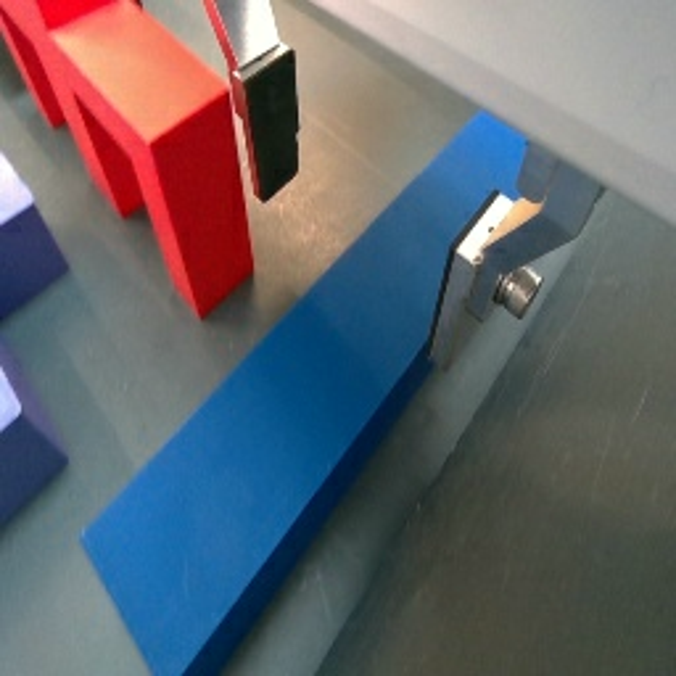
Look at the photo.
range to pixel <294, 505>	10.6cm
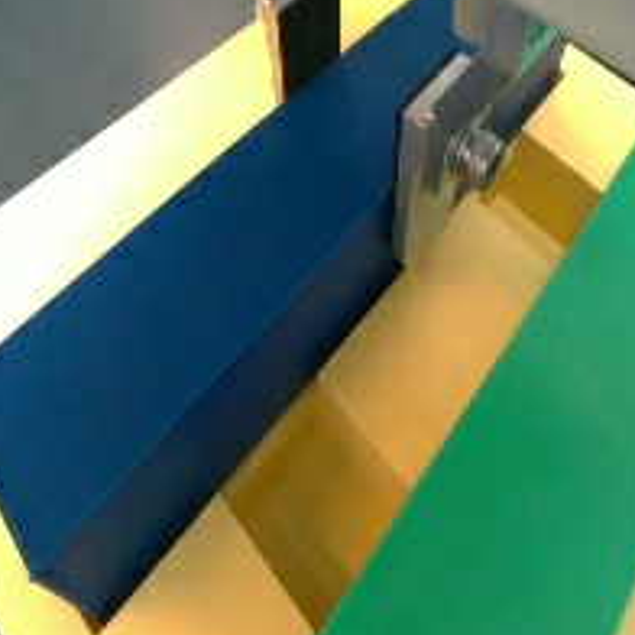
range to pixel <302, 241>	11.4cm
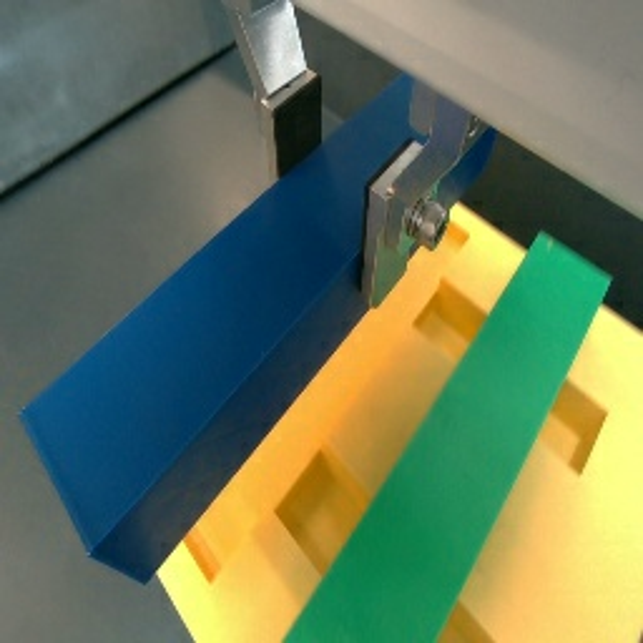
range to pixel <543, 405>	16.0cm
